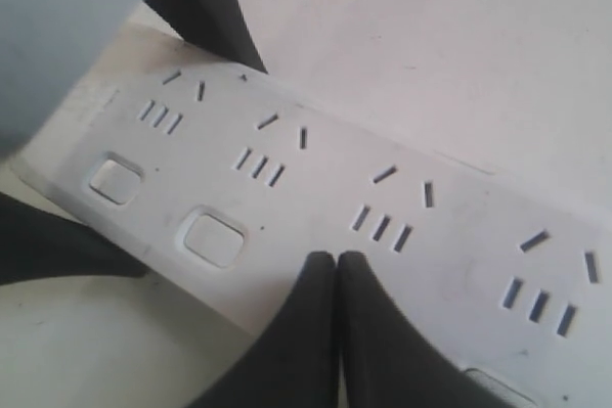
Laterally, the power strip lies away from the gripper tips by 3 cm to the left.
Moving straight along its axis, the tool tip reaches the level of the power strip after 3 cm.
